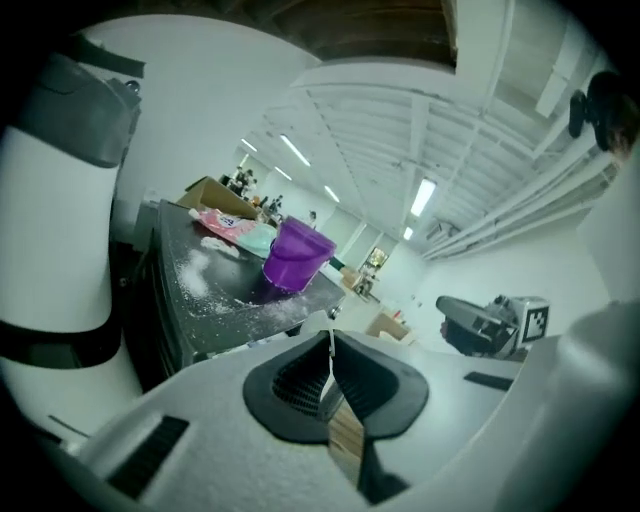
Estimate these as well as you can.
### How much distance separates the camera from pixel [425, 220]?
2.93 m.

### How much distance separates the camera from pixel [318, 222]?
5.17 m.

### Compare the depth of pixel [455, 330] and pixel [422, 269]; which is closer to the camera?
Pixel [455, 330].

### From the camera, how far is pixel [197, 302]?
0.18 m.

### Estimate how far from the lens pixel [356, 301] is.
4.35 m.

